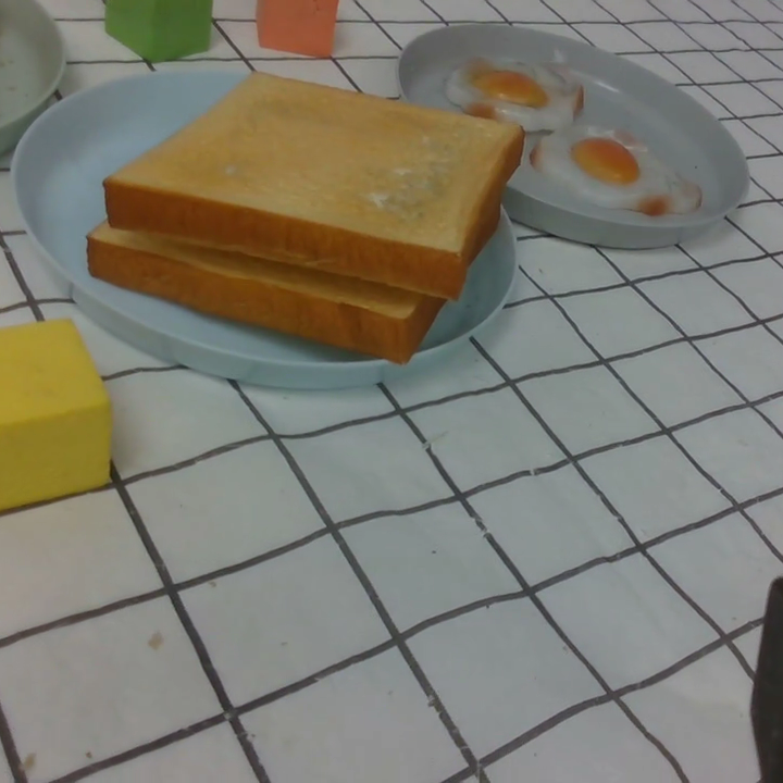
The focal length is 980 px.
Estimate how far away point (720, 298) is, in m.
0.450
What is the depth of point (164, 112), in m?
0.418
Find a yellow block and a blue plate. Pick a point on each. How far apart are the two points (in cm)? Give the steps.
Yellow block: at (28, 411), depth ≈ 25.2 cm
Blue plate: at (115, 117), depth ≈ 40.1 cm
Gap across the image ≈ 12.2 cm
Depth gap = 40.1 − 25.2 = 14.9 cm
Straight-line distance = √(gap across the image² + depth gap²) = √(12.2² + 14.9²) = 19.3 cm
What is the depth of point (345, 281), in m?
0.328
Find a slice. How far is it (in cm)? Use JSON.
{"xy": [327, 177], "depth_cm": 33.2}
